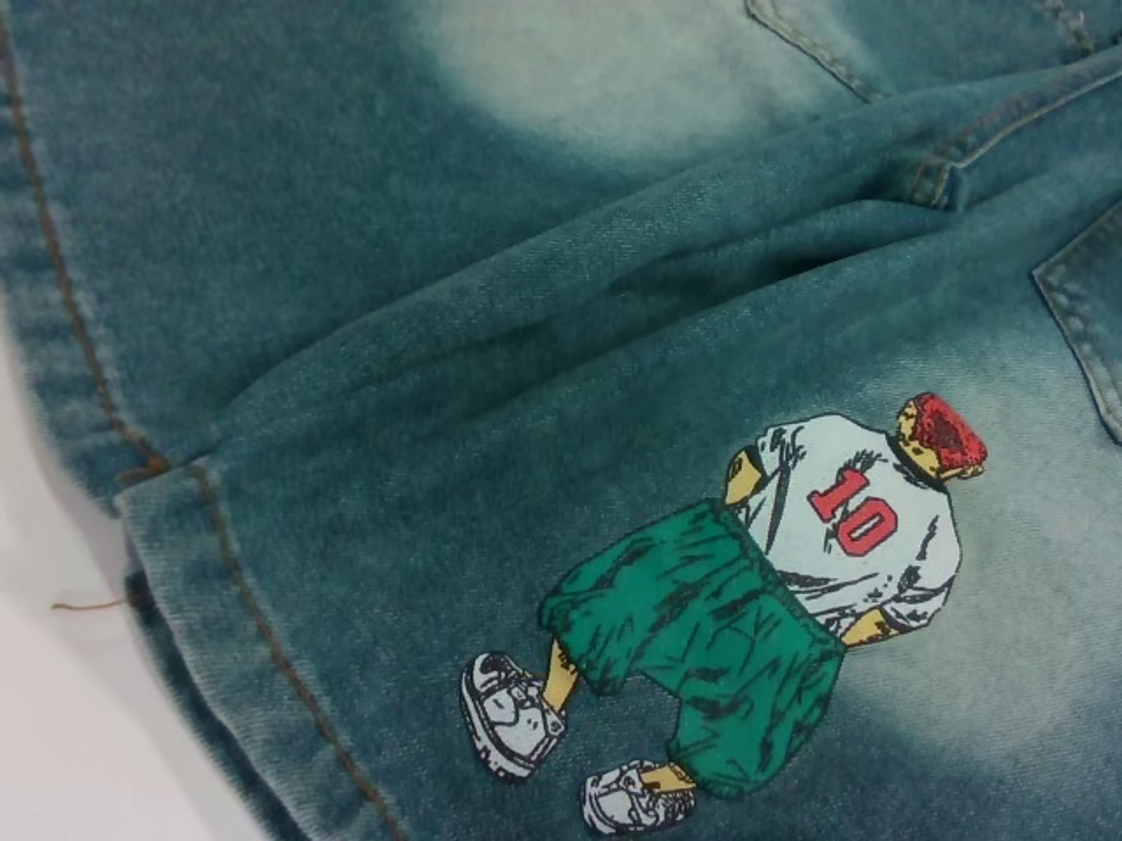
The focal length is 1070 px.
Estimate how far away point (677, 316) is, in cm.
27.7
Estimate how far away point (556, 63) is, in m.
0.320
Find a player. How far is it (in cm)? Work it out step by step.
Pixel: (754, 614)
Opposite edges: (662, 523), (826, 705)
Apparent span = sqrt((826 - 662)^2 + (705 - 523)^2) = 245 px
Physical span: about 5.3 cm
Depth = focal length * physical span / apparent span = 1070 * 5.3 / 245 = 23.1 cm
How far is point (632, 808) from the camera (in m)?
0.212
